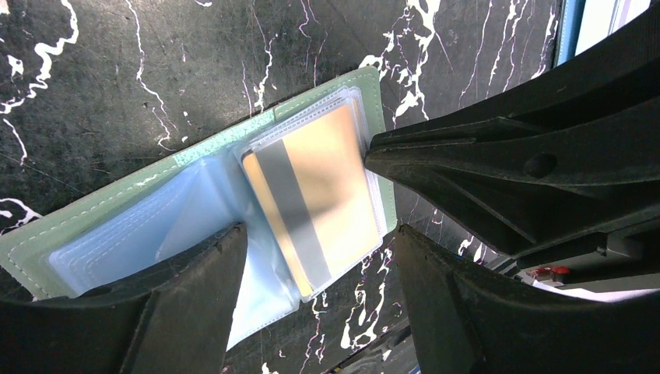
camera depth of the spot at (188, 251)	4.2 in.
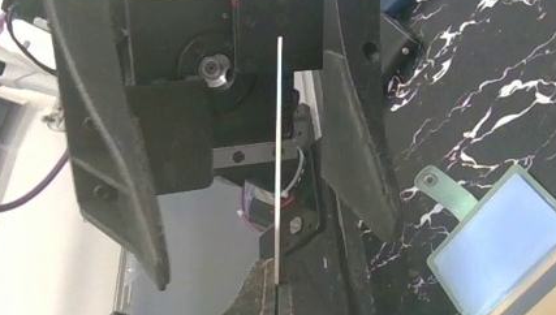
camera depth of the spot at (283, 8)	9.6 in.
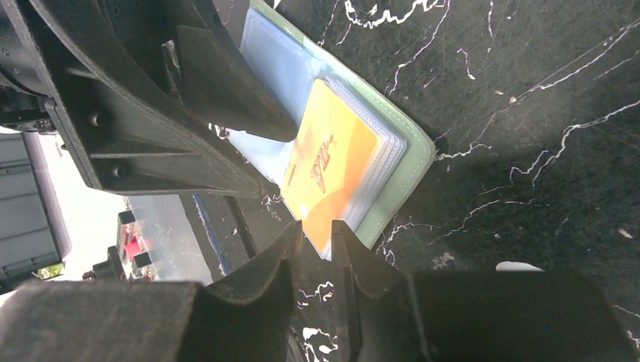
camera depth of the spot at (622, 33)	3.6 in.
